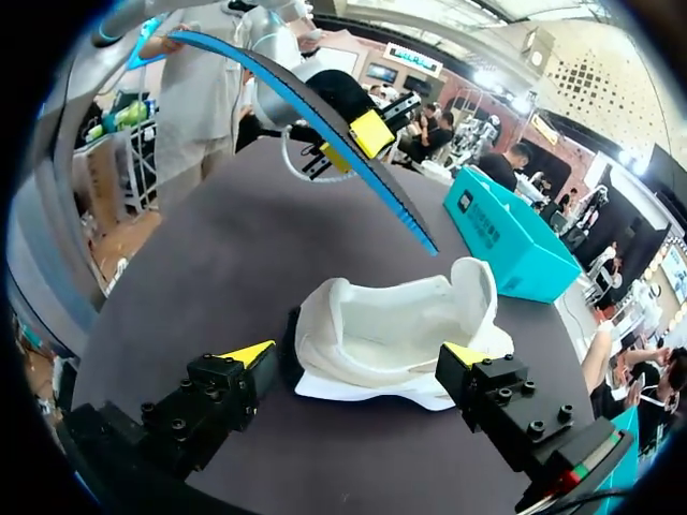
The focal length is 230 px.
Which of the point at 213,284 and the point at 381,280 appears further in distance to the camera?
the point at 381,280

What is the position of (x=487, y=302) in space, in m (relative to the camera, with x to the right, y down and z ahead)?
(0.096, 0.028, 0.148)

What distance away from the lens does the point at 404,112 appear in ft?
0.587

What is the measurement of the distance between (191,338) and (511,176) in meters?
2.056

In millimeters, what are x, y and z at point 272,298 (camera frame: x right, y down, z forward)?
(-108, 43, 264)

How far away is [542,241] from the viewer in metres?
0.535

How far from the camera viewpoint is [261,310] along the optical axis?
0.813 feet

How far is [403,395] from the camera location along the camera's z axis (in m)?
0.216

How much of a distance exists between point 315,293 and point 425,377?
11.1cm

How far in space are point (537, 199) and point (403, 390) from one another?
11.082 feet

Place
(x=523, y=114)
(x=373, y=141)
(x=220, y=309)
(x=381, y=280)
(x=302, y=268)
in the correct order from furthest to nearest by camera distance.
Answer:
(x=523, y=114) → (x=381, y=280) → (x=302, y=268) → (x=220, y=309) → (x=373, y=141)

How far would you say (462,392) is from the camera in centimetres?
7.7

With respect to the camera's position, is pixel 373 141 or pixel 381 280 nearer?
pixel 373 141

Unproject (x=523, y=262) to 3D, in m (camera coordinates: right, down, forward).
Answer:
(0.310, -0.003, 0.346)

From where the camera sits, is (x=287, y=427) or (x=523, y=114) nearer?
(x=287, y=427)

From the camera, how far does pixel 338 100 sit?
183 mm

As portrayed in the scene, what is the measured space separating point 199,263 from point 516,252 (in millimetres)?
534

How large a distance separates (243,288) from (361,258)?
189 millimetres

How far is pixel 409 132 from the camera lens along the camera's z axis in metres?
2.599

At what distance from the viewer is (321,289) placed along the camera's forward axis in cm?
15.9

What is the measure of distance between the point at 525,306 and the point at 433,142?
280.5cm

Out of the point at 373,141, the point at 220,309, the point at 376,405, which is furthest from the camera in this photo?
the point at 220,309

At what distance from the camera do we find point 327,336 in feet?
0.478
